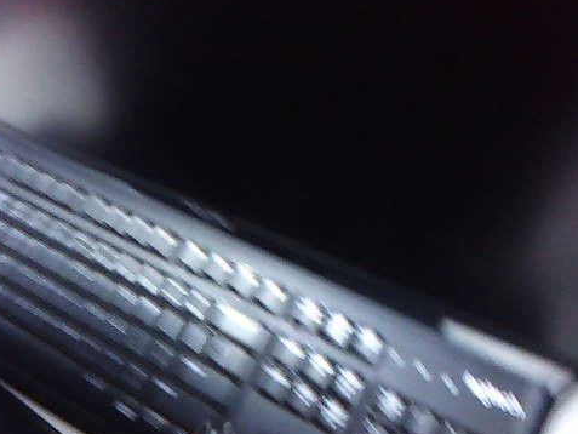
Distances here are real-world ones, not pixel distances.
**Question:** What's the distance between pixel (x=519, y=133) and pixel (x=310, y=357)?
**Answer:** 21.6 centimeters.

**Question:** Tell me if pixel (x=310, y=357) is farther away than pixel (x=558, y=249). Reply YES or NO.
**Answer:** YES.

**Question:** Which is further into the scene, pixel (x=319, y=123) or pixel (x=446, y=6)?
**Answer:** Pixel (x=319, y=123).

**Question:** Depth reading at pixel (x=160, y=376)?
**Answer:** 34.6 centimeters.

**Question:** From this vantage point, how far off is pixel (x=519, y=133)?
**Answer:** 15.1 centimeters.

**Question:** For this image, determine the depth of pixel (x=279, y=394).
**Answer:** 33.0 centimeters.

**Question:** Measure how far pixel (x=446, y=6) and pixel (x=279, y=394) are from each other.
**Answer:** 25.5 centimeters.

